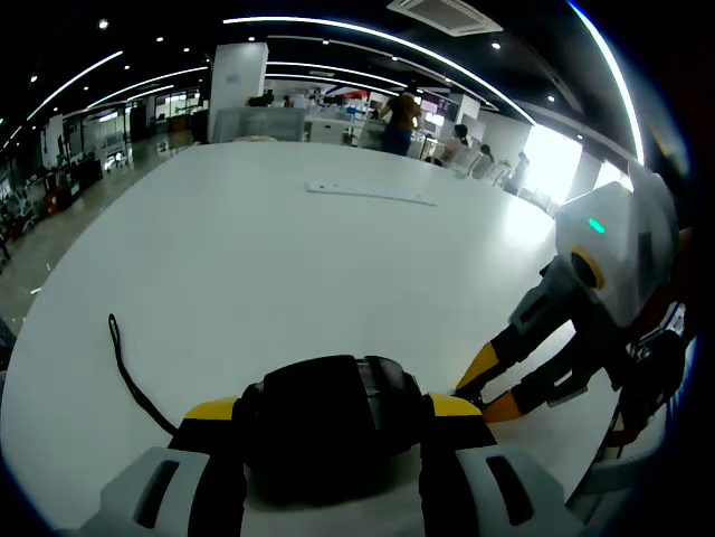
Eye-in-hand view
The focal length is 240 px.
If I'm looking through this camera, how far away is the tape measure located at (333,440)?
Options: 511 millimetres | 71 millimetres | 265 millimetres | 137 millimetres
71 millimetres
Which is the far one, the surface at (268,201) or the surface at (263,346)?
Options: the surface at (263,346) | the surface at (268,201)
the surface at (268,201)
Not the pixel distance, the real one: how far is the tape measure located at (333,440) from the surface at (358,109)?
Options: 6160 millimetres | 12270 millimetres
6160 millimetres
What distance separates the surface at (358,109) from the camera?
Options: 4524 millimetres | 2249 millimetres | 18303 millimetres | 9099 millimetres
4524 millimetres
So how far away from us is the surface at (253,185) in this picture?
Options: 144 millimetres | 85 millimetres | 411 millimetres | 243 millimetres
411 millimetres
